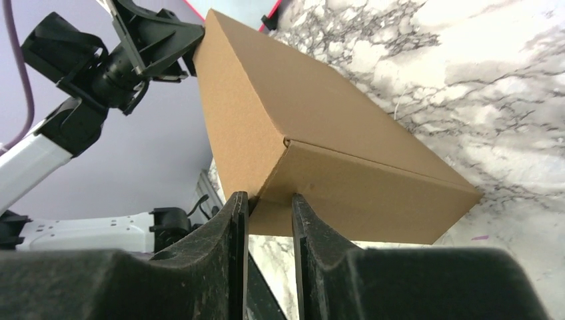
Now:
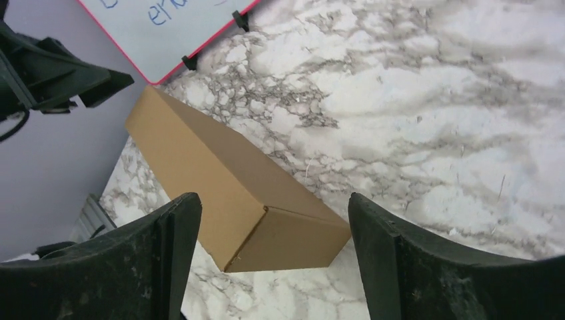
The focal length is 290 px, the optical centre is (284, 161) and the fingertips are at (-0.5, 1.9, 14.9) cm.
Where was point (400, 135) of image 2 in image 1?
[552, 25]
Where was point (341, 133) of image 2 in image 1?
[444, 50]
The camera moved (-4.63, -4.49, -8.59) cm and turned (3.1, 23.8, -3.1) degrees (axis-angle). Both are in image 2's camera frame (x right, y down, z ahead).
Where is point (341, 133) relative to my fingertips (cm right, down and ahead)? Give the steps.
Same point in image 1: (444, 50)
Lens distortion: small
Without the rotation = (444, 50) rotated by (-3.1, -23.8, 3.1) degrees = (313, 85)
Shift in y = 85 - 133 = -48 px
Pixels from centre = 85 - 161 = -76 px
Depth = (focal length × move down - pixels from centre × move ahead) / shift = (290 × (-4.49) - (-76) × (-8.59)) / (-48) = (-1302.1 - 652.84) / (-48) = -1954.94 / (-48) = 40.7 cm
Right of the camera = (x - centre x) × depth / focal length = (341 - 284) × 40.7 / 290 = 8.0 cm
Down from the camera = (y - centre y) × depth / focal length = (133 - 161) × 40.7 / 290 = -3.9 cm
From the fingertips = (right, down, depth) - fingertips = (8.0, -3.9, 40.7) - (-0.5, 1.9, 14.9) = (8.5, -5.8, 25.8) cm
Between the fingers? no
